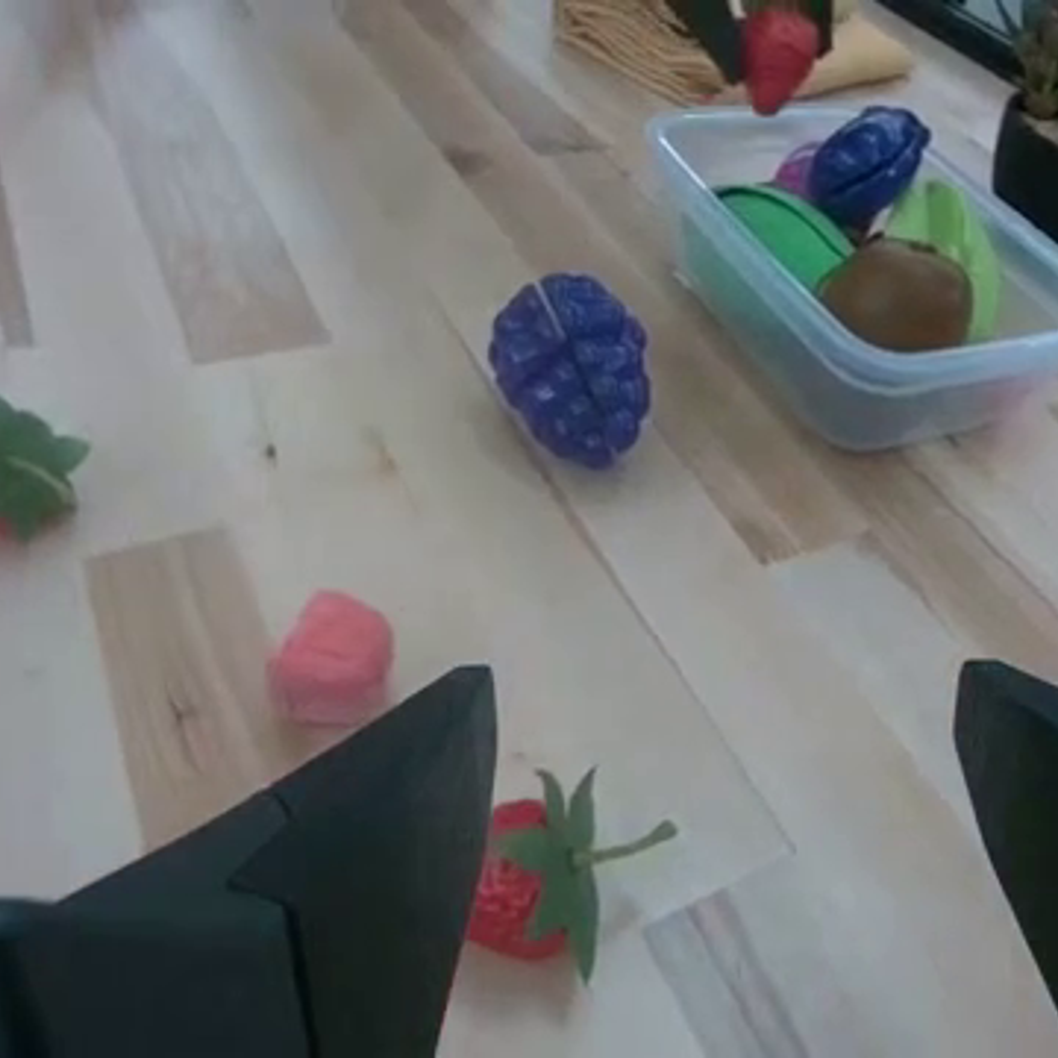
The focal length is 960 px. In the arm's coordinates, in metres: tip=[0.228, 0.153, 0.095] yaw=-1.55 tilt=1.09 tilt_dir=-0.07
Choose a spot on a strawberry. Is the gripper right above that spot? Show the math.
Strawberry: pixel (533, 906)
Where the gripper would land: (586, 1004)
Offset right in the image ≈ -0.014 m
Offset up in the image ≈ 0.009 m
Image right, in the arm's axes = (cos(yaw), sin(yaw)) = (cos(-1.55), sin(-1.55)) = (0.021, -1.000)
Image up, in the arm's axes = (-sin(yaw), cos(yaw)) = (1.000, 0.021)
Move = offset right × image right + offset up × image up = -0.014 × (0.021, -1.000) + 0.009 × (1.000, 0.021) = (0.009, 0.014) m
New position = tip + move = (0.228, 0.153) + (0.009, 0.014) = (0.237, 0.167) m
Distance to move = √(0.009² + 0.014²) = 0.017 m
Lined up (within 0.02 m)? 0.017 < 0.02, so yes
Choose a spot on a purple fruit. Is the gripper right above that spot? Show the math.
Purple fruit: pixel (565, 333)
Where the gripper would land: (586, 1004)
Offset right in the image ≈ -0.017 m
Offset up in the image ≈ 0.178 m
Image right, in the arm's axes = (cos(yaw), sin(yaw)) = (cos(-1.55), sin(-1.55)) = (0.021, -1.000)
Image up, in the arm's axes = (-sin(yaw), cos(yaw)) = (1.000, 0.021)
Move = offset right × image right + offset up × image up = -0.017 × (0.021, -1.000) + 0.178 × (1.000, 0.021) = (0.178, 0.021) m
New position = tip + move = (0.228, 0.153) + (0.178, 0.021) = (0.406, 0.174) m
Distance to move = √(0.178² + 0.021²) = 0.179 m
Lined up (within 0.02 m)? 0.179 ≥ 0.02, so no
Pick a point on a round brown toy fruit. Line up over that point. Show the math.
Round brown toy fruit: pixel (900, 292)
Where the gripper would land: (586, 1004)
Offset right in the image ≈ 0.084 m
Offset up in the image ≈ 0.196 m
Image right, in the arm's axes = (cos(yaw), sin(yaw)) = (cos(-1.55), sin(-1.55)) = (0.021, -1.000)
Image up, in the arm's axes = (-sin(yaw), cos(yaw)) = (1.000, 0.021)
Move = offset right × image right + offset up × image up = 0.084 × (0.021, -1.000) + 0.196 × (1.000, 0.021) = (0.198, -0.080) m
New position = tip + move = (0.228, 0.153) + (0.198, -0.080) = (0.426, 0.073) m
Distance to move = √(0.198² + (-0.080)²) = 0.214 m
Lined up already (within 0.02 m)? 0.214 ≥ 0.02, so no
